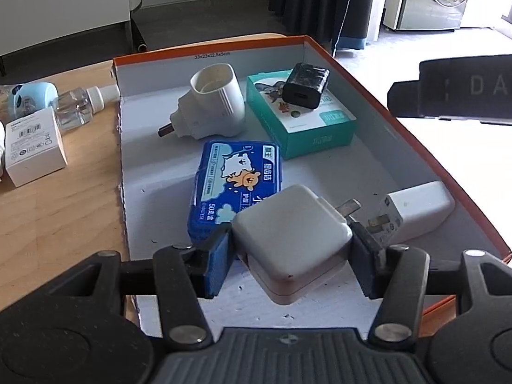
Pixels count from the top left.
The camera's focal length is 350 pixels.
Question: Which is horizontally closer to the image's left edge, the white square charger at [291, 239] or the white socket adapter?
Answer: the white socket adapter

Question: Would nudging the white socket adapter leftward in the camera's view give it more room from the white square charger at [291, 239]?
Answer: yes

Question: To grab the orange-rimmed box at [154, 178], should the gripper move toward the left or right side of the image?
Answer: left

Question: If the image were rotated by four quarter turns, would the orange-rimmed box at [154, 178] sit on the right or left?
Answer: left

